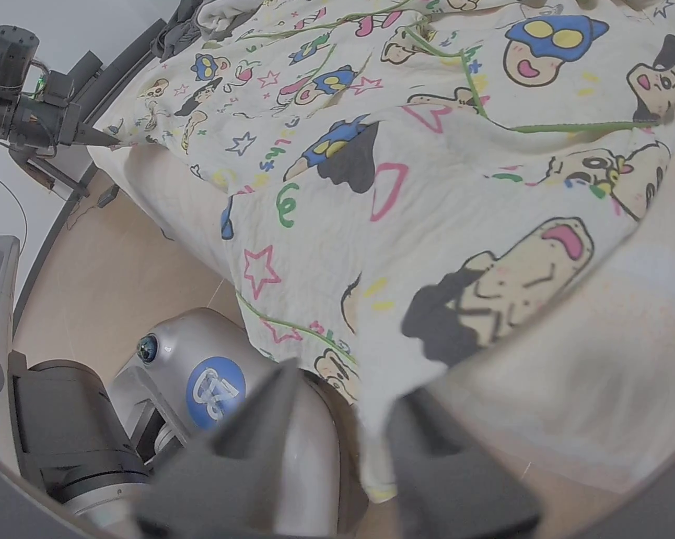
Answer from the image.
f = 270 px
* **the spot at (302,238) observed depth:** 12.6 cm
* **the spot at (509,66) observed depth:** 9.4 cm
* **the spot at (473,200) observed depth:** 8.5 cm
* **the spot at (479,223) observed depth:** 8.2 cm
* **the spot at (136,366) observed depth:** 38.7 cm
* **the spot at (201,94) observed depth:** 25.6 cm
